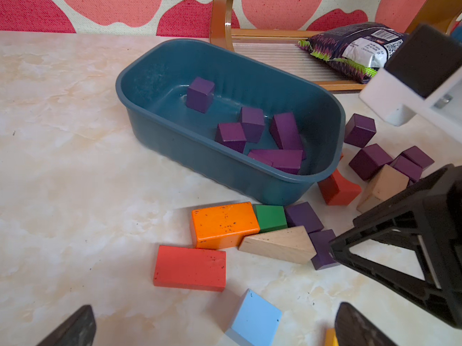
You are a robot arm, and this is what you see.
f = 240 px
To bring the storage bin located at (166, 134) over to the tan wedge, does the robot need to move it down or up in the image? Down.
Which side of the red block located at (189, 268) is the tan wedge on in the image, left or right? Right.
On screen, is the light-blue block located at (255, 321) positioned down or up compared with the orange block located at (224, 224)? Down.
For the green block located at (270, 217), the stationary target, which direction must the storage bin located at (166, 134) be moved horizontally in the image? Right.
Toward which side of the frame must the storage bin located at (166, 134) be moved to get to the light-blue block located at (255, 321)? Say left or right. Right.
The green block located at (270, 217) stays where it is. Does the light-blue block located at (255, 321) need to move up or down in the image to get there? Up.
